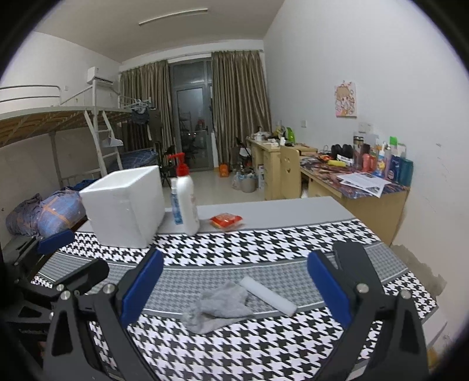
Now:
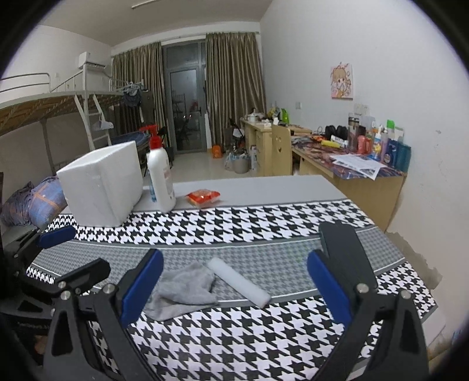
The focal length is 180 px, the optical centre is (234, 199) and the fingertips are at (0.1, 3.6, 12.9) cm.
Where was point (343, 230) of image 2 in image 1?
[352, 247]
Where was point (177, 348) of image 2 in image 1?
[220, 356]
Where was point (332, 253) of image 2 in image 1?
[344, 268]
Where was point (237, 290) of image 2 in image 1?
[268, 303]
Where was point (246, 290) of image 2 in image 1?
[276, 302]
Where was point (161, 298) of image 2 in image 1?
[202, 314]
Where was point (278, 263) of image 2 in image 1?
[300, 278]
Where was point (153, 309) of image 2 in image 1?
[196, 324]
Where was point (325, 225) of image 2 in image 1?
[337, 243]
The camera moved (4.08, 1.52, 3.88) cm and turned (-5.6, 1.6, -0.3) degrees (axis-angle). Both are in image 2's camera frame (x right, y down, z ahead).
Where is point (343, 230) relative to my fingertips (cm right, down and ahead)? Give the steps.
Same point in image 1: (352, 247)
Lens distortion: too large to triangulate
Depth ≈ 29.1 cm
Right of the camera ≈ 20.3 cm
Down from the camera ≈ 5.7 cm
Offset = (right, down, depth) − fingertips = (20.3, 5.7, 29.1) − (0.1, 3.6, 12.9) = (20.2, 2.1, 16.2) cm
Between the fingers? no
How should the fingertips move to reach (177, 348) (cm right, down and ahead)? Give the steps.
Same point in image 1: (220, 356)
Lens distortion: too large to triangulate
Depth ≈ 14.3 cm
Right of the camera ≈ -6.4 cm
Down from the camera ≈ 16.8 cm
Offset = (right, down, depth) − fingertips = (-6.4, 16.8, 14.3) − (0.1, 3.6, 12.9) = (-6.5, 13.2, 1.4) cm
Between the fingers? no
